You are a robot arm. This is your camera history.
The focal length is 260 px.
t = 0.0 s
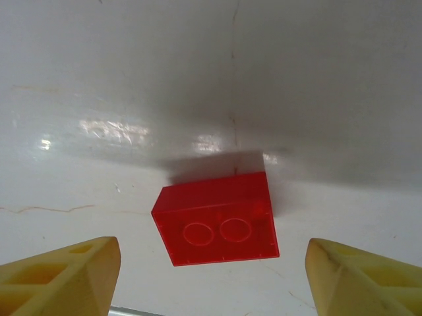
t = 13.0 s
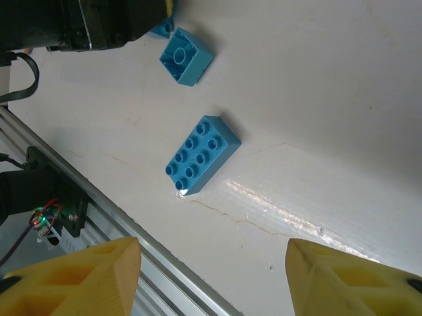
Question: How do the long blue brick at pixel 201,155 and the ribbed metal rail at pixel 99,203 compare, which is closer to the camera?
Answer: The closer one is the long blue brick.

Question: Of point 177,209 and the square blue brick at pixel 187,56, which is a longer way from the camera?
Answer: Point 177,209, it's more distant.

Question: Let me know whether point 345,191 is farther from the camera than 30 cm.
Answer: no

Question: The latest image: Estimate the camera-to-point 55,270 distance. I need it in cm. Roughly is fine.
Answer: 7 cm from the camera.

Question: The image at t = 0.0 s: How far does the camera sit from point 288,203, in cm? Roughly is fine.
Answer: About 12 cm from the camera.

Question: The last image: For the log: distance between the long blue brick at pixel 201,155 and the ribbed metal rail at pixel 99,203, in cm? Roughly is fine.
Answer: About 21 cm apart.

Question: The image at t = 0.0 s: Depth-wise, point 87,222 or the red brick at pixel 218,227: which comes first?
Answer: That's the red brick at pixel 218,227.

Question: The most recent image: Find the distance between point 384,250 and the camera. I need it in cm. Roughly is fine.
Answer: Approximately 15 cm.

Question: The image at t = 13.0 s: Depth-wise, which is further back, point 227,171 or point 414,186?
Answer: Point 227,171 is the more distant one.

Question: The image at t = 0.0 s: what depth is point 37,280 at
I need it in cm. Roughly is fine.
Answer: Its depth is about 7 cm.

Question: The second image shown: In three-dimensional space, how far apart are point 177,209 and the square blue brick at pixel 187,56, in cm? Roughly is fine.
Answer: Looks like 14 cm.

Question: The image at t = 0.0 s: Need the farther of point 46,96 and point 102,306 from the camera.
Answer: Looks like point 46,96.

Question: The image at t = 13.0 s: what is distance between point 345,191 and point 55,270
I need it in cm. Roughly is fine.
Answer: My estimate is 15 cm.

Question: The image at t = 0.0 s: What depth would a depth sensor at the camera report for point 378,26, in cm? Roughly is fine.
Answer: Depth: 9 cm.

